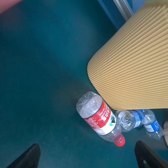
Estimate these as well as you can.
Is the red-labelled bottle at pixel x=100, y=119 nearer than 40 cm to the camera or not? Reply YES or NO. YES.
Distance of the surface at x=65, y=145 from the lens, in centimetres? 19.6 cm.
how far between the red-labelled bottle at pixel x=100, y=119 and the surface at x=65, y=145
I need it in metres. 0.092 m.
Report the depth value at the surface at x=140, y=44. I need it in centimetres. 16.3 cm.
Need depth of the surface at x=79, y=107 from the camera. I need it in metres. 0.208 m.
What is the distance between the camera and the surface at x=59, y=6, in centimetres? 29.7 cm.
